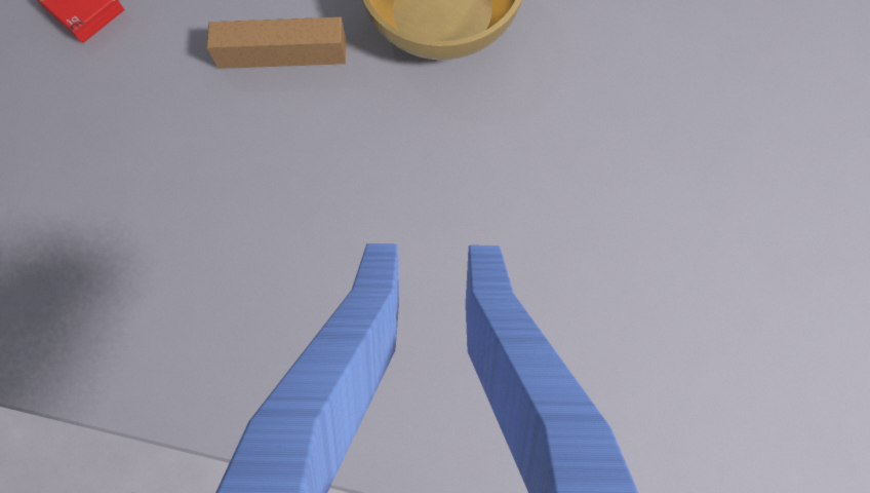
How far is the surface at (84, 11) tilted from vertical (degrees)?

90

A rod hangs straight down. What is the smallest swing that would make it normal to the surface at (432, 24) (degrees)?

0

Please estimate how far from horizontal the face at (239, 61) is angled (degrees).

90

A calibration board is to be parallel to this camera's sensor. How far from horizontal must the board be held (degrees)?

19

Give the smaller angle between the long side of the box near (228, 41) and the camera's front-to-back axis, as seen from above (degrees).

90

